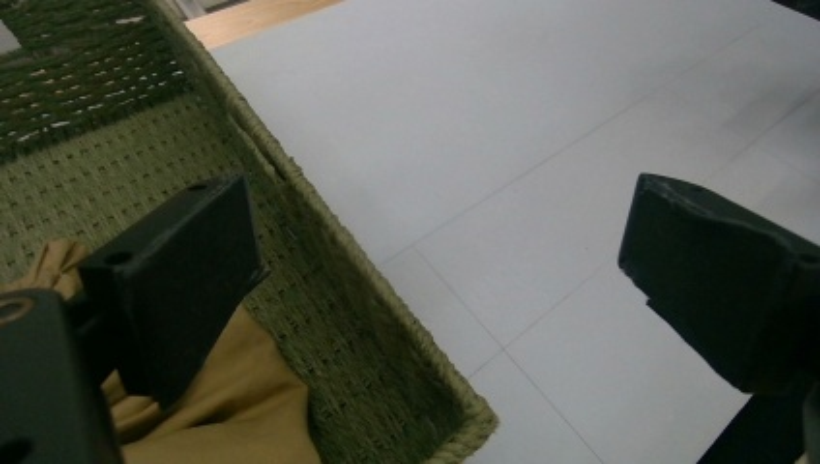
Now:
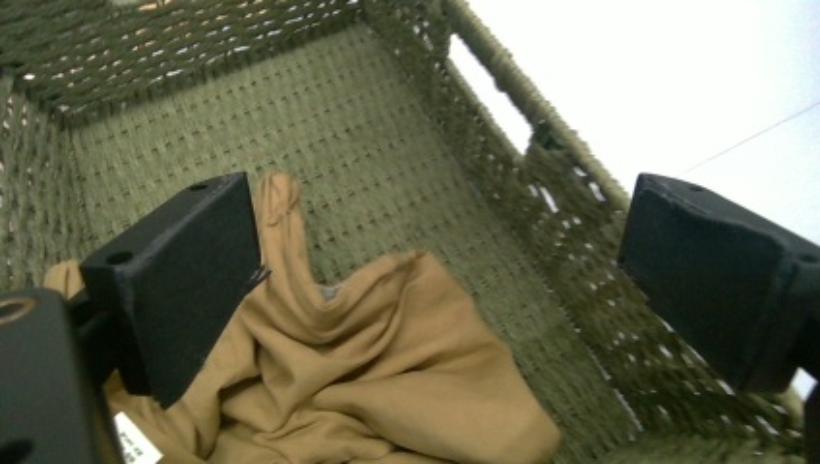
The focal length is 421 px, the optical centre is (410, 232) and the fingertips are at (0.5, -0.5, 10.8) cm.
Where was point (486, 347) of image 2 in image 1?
[281, 388]
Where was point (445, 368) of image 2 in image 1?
[239, 417]
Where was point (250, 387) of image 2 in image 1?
out of view
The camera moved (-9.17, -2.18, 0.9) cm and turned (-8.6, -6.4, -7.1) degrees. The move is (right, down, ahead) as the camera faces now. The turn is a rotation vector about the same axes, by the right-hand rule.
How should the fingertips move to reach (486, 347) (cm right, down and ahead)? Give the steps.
Same point in image 1: (281, 388)
Lens distortion: small
Corrected for the turn = (281, 388) rotated by (8.6, 6.4, 7.1) degrees = (322, 303)
Disparity in x = 322 - 486 = -164 px
Pixels from centre = 322 - 410 = -88 px
Depth = (focal length × move right - pixels from centre × move ahead) / disparity = (421 × (-9.17) - (-88) × 0.9) / (-164) = (-3860.57 - (-79.2)) / (-164) = -3781.37 / (-164) = 23.1 cm
Right of the camera = (x - centre x) × depth / focal length = (486 - 410) × 23.1 / 421 = 4.2 cm
Down from the camera = (y - centre y) × depth / focal length = (347 - 232) × 23.1 / 421 = 6.3 cm
Offset = (right, down, depth) - fingertips = (4.2, 6.3, 23.1) - (0.5, -0.5, 10.8) = (3.7, 6.8, 12.3) cm
Between the fingers? no
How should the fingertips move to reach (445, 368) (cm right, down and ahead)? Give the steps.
Same point in image 1: (239, 417)
Lens distortion: small
Corrected for the turn = (239, 417) rotated by (8.6, 6.4, 7.1) degrees = (282, 323)
Disparity in x = 282 - 445 = -163 px
Pixels from centre = 282 - 410 = -128 px
Depth = (focal length × move right - pixels from centre × move ahead) / disparity = (421 × (-9.17) - (-128) × 0.9) / (-163) = (-3860.57 - (-115.2)) / (-163) = -3745.37 / (-163) = 23.0 cm
Right of the camera = (x - centre x) × depth / focal length = (445 - 410) × 23.0 / 421 = 1.9 cm
Down from the camera = (y - centre y) × depth / focal length = (368 - 232) × 23.0 / 421 = 7.4 cm
Offset = (right, down, depth) - fingertips = (1.9, 7.4, 23.0) - (0.5, -0.5, 10.8) = (1.4, 7.9, 12.2) cm
Between the fingers? no
